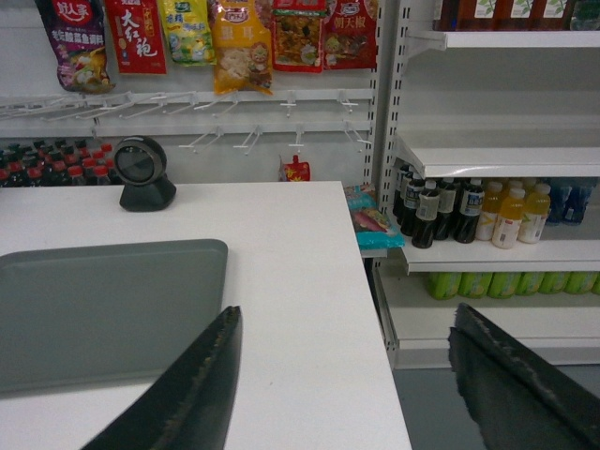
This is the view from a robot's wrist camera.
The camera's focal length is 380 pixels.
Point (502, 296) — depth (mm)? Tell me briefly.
Somewhere near 1293 mm.
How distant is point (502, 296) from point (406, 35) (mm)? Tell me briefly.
Just about 912 mm.
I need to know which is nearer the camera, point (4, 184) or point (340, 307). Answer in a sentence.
Point (340, 307) is closer to the camera.
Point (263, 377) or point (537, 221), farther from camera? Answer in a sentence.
Point (537, 221) is deeper.
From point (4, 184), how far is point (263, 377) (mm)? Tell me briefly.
Best guess: 1040 mm.
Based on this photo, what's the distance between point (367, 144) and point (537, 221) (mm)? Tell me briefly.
Somewhere around 569 mm.
